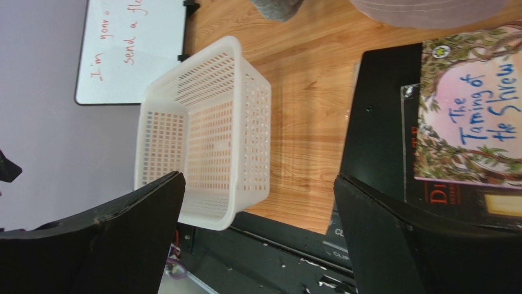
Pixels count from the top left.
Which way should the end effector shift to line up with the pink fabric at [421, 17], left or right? I'd say right.
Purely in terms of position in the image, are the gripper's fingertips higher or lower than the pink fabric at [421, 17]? In the image, the gripper's fingertips appear lower than the pink fabric at [421, 17].
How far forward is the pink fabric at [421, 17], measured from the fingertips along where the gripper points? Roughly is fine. 18 cm or so.
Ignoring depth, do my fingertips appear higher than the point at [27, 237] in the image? Yes.
